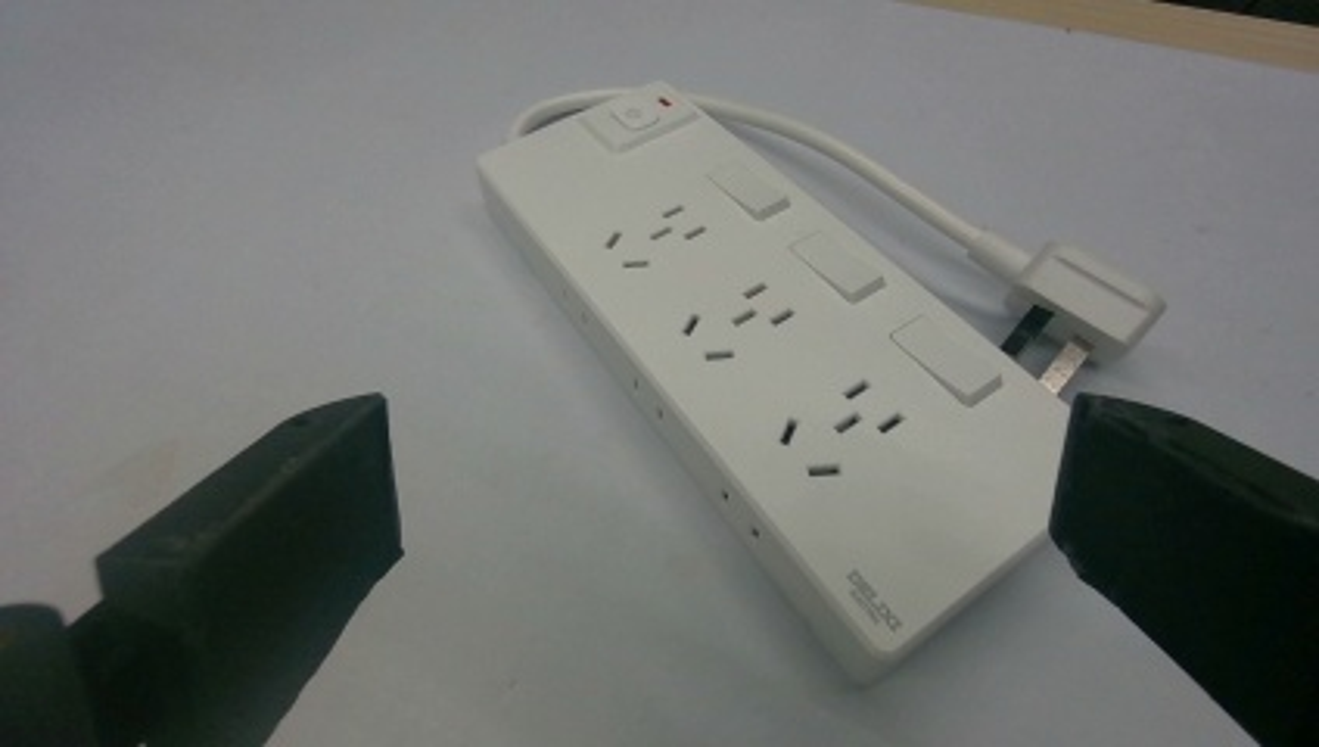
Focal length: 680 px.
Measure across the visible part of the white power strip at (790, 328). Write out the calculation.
Physical size ≈ 8.8 cm
Opposite edges: (660, 432), (882, 256)
Apparent size = √((882 − 660)² + (432 − 256)²) = 283 px
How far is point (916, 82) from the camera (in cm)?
30.5
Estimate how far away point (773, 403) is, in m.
0.181
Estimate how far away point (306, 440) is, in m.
0.076
